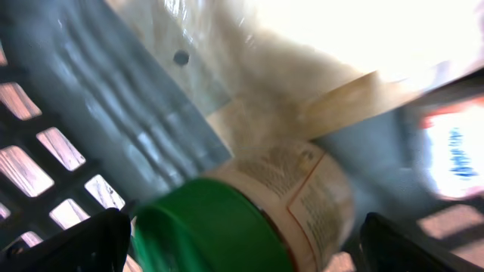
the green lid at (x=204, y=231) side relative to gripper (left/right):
left
